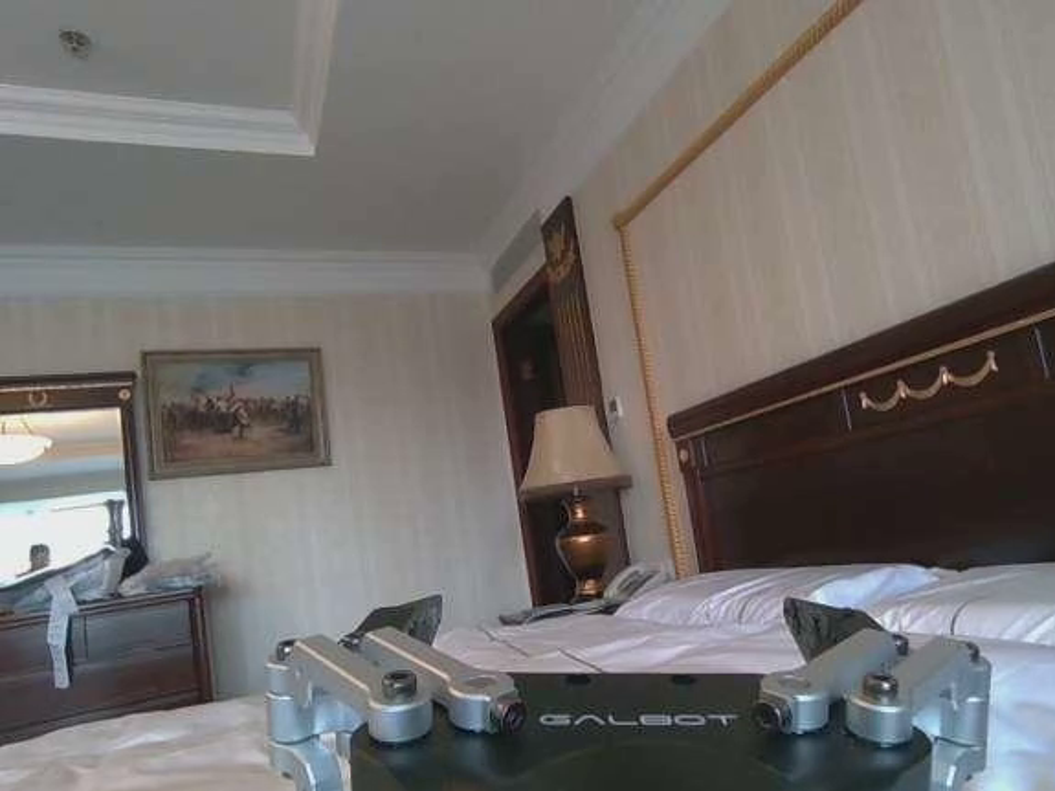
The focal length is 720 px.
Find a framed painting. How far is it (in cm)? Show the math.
Location: (226, 412)
Edge pixels: (232, 352), (239, 471)
Size in pixels = √((239 - 232)² + (471 - 352)²) = 119 px
Real size ≈ 59.8 cm
Distance from the camera = focal length · real size / size in pixels = 720 · 59.8 / 119 = 361.8 cm
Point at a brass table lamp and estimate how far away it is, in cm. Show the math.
Location: (573, 459)
Edge pixels: (538, 418), (608, 551)
Size in pixels = √((608 - 538)² + (551 - 418)²) = 150 px
Real size ≈ 57.2 cm
Distance from the camera = focal length · real size / size in pixels = 720 · 57.2 / 150 = 274.6 cm
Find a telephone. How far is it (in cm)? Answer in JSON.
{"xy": [637, 577], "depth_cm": 241.9}
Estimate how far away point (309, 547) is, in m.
3.557
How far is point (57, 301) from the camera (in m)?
3.289
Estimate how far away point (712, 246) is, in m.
2.230
